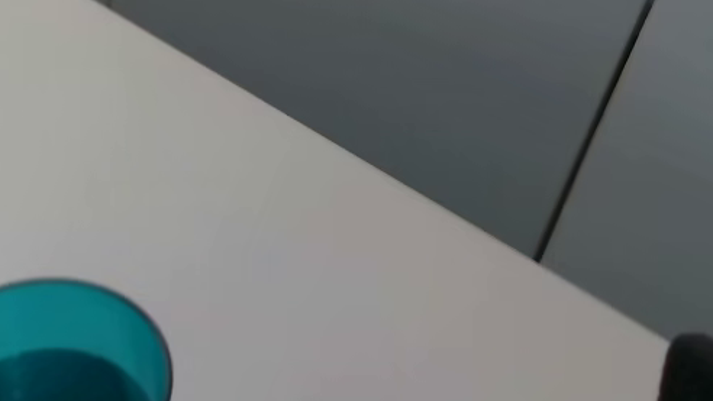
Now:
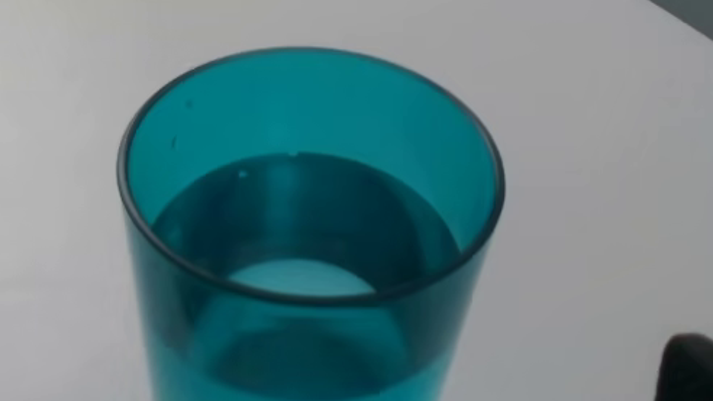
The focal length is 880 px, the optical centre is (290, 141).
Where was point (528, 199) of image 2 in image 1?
[207, 296]
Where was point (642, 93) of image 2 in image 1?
[274, 187]
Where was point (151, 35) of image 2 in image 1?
out of view
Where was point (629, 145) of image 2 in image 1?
[271, 233]
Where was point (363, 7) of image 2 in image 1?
[46, 154]
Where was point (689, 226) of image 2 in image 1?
[319, 289]
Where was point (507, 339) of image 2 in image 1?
out of view
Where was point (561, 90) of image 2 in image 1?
[217, 197]
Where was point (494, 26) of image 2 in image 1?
[157, 151]
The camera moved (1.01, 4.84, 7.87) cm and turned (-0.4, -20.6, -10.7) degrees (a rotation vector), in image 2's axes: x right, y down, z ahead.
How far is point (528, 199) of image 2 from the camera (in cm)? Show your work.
Match in image 1: (207, 296)
Lens distortion: small
With the camera's turn undone = (207, 296) rotated by (0.4, 20.6, 10.7) degrees = (499, 305)
Parallax in y = 305 - 199 = 106 px
Pixels from centre = 305 - 141 = 164 px
Depth = (focal length · move down - pixels from centre · move ahead) / parallax = (880 · 4.84 - 164 · 7.87) / 106 = (4259.2 - 1290.68) / 106 = 2968.52 / 106 = 28.0 cm
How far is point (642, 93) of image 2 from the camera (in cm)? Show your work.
Match in image 1: (274, 187)
Lens distortion: small
With the camera's turn undone = (274, 187) rotated by (0.4, 20.6, 10.7) degrees = (592, 210)
Parallax in y = 210 - 93 = 117 px
Pixels from centre = 210 - 141 = 69 px
Depth = (focal length · move down - pixels from centre · move ahead) / parallax = (880 · 4.84 - 69 · 7.87) / 117 = (4259.2 - 543.03) / 117 = 3716.17 / 117 = 31.8 cm
